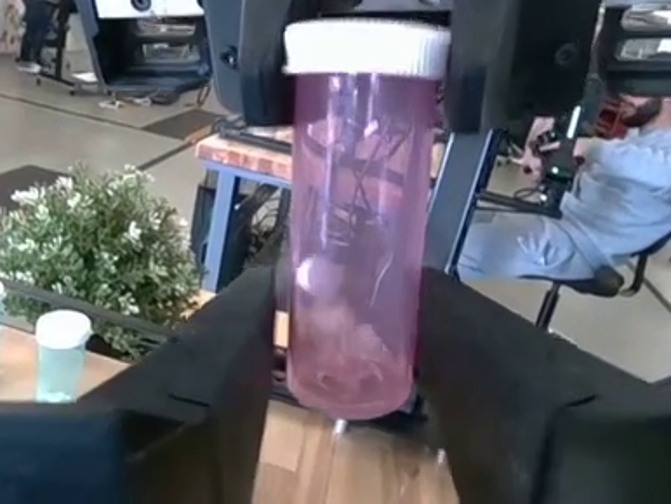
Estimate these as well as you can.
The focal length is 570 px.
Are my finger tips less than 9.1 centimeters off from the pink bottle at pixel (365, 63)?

yes

